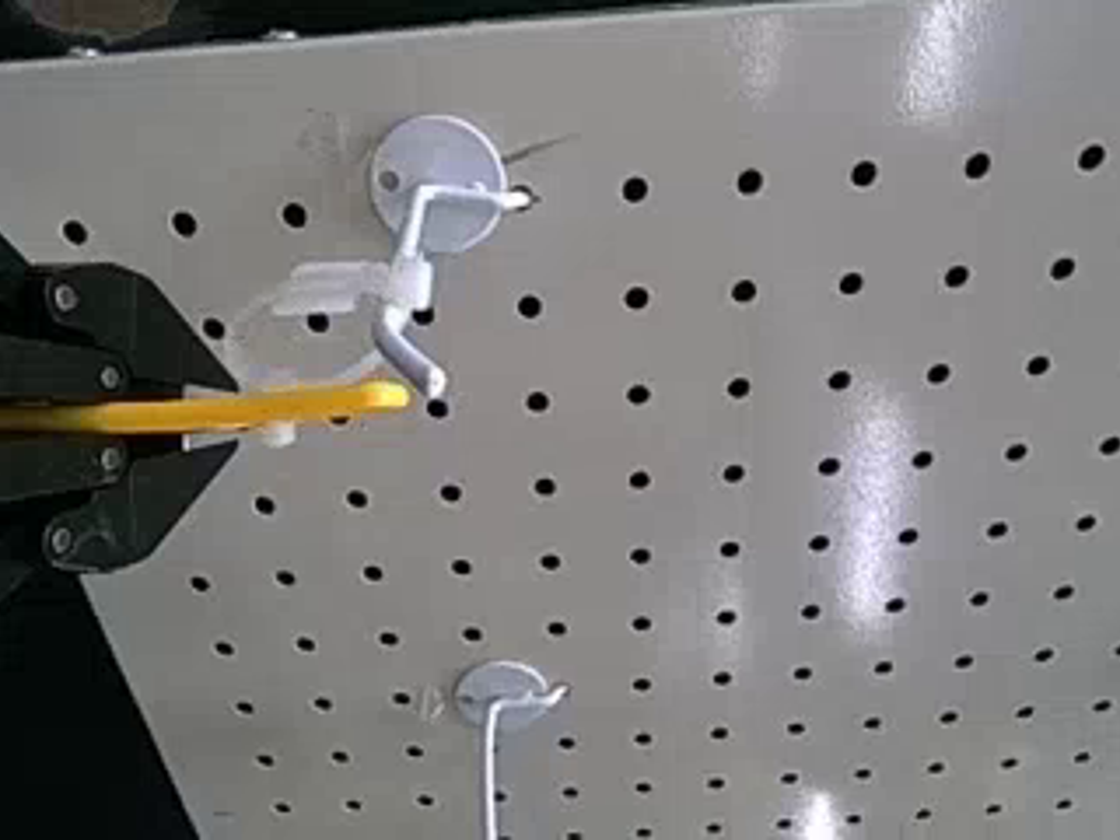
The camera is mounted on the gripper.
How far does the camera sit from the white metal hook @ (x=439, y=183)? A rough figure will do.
approx. 19 cm
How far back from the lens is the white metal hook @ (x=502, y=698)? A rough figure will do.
approx. 27 cm
